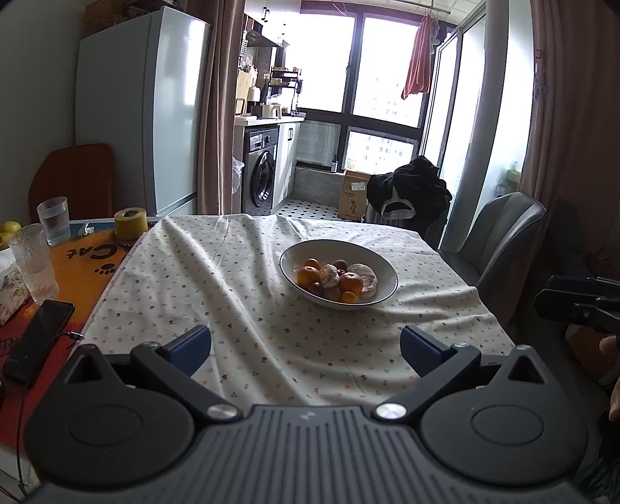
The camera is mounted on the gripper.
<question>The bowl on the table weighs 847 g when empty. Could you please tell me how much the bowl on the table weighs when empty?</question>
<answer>It weighs 847 g.</answer>
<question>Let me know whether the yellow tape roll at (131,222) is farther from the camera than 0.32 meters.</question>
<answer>Yes.</answer>
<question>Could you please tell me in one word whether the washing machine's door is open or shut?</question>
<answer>Shut</answer>
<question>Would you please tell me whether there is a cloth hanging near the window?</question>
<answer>Yes, a reddish one.</answer>
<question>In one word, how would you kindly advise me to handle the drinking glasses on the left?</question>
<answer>Carefully</answer>
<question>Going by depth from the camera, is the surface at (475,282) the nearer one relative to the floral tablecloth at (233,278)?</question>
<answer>No.</answer>
